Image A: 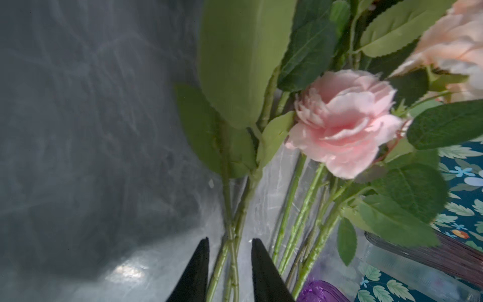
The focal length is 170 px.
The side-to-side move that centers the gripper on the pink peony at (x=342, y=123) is 6.9 centimeters right.
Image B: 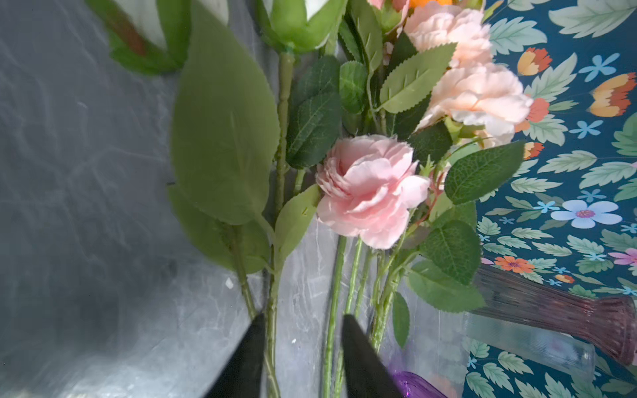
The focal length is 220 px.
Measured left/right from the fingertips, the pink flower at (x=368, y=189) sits 3.7 centimeters right.
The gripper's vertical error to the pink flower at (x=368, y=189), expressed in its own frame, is 3.7 centimeters up.
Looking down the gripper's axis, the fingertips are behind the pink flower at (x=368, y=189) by 5.4 centimeters.
